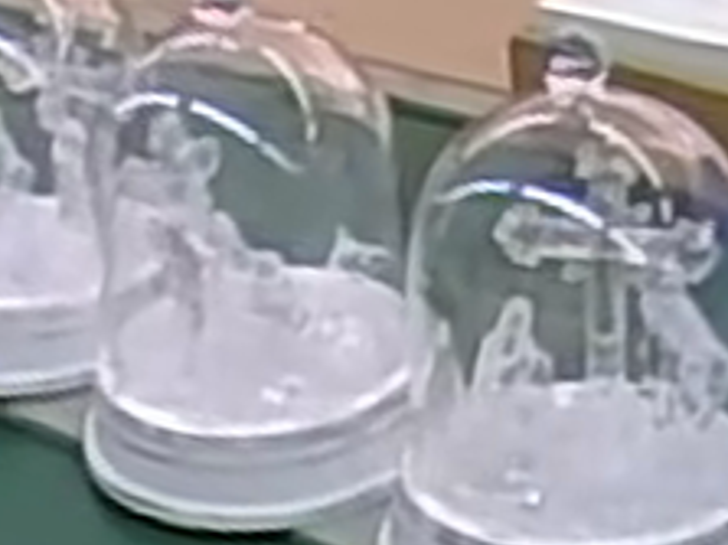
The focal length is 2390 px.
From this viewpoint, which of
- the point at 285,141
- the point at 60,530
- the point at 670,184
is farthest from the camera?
the point at 60,530

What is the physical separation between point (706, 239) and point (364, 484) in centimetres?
17.7

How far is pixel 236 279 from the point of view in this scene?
3.169 ft

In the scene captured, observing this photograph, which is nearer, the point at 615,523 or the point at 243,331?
the point at 615,523

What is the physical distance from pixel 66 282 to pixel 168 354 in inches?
4.08

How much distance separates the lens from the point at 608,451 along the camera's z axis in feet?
2.858

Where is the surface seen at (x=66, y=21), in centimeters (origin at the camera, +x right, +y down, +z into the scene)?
(-13.6, -11.6, 110.4)

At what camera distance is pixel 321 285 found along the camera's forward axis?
98.3 cm

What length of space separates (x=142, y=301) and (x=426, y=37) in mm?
582

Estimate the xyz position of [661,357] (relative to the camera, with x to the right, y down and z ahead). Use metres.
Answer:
(0.111, 0.032, 0.887)

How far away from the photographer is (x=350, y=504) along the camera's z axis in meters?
0.951

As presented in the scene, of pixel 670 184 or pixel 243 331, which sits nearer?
pixel 670 184

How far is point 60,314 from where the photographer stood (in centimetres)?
105.7

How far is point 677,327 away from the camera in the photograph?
0.883 meters

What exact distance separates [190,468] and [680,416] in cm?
20.2

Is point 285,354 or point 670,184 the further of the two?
point 285,354

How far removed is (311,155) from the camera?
95.3cm

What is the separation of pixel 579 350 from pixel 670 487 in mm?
70

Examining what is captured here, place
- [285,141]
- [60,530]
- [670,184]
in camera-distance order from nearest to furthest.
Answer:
[670,184], [285,141], [60,530]

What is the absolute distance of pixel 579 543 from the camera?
0.866 metres

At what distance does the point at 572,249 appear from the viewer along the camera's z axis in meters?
0.908

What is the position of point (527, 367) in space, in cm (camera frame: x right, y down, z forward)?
(6.3, 3.6, 91.9)

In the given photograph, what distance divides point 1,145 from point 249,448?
26.0cm
